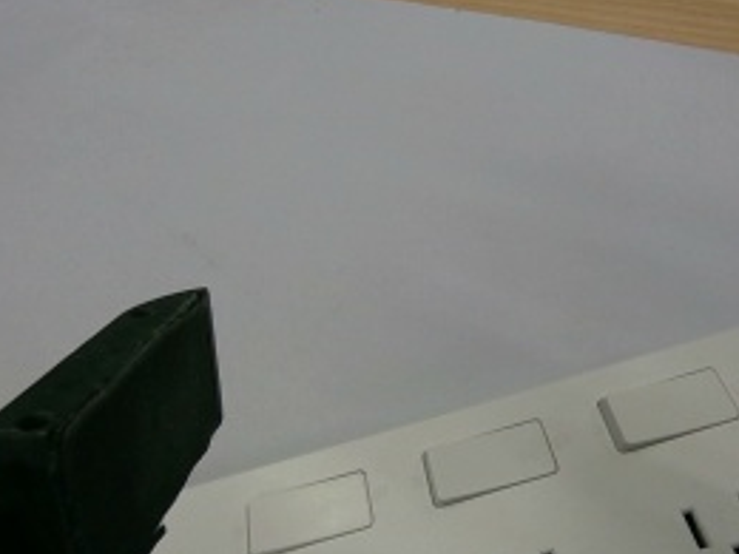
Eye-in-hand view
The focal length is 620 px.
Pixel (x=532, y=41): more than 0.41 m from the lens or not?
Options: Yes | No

No

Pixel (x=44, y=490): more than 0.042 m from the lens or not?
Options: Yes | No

Yes

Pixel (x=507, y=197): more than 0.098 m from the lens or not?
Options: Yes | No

Yes

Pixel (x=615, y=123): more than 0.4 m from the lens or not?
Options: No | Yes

No

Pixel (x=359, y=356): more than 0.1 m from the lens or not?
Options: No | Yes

Yes

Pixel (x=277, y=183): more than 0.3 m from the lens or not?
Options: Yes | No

No

